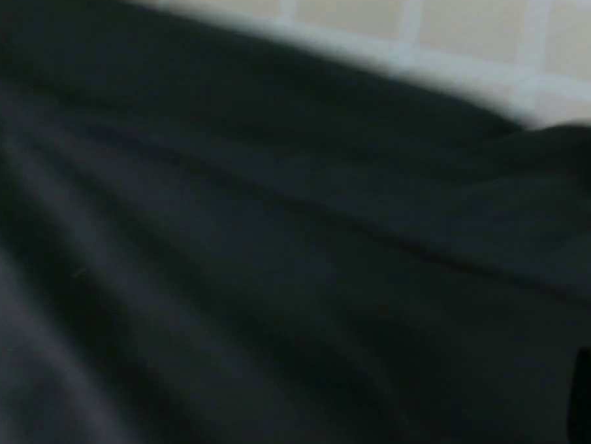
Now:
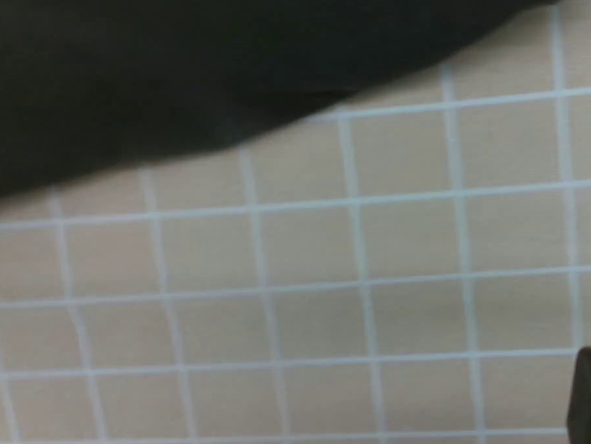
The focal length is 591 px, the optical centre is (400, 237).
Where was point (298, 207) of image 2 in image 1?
out of view
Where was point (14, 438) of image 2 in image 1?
out of view
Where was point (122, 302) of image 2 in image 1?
out of view
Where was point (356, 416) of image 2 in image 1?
out of view
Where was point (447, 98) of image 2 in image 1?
out of view
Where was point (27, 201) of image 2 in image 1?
out of view
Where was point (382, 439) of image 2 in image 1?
out of view
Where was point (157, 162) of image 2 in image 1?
out of view
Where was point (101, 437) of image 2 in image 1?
out of view
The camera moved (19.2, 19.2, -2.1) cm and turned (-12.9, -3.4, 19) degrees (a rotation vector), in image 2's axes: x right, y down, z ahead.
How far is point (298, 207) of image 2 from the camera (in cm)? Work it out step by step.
In image 1: out of view, so can't triangulate
Depth by eye ≈ 26.6 cm
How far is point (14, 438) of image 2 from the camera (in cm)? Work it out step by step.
In image 1: out of view, so can't triangulate
Depth by eye ≈ 29.7 cm
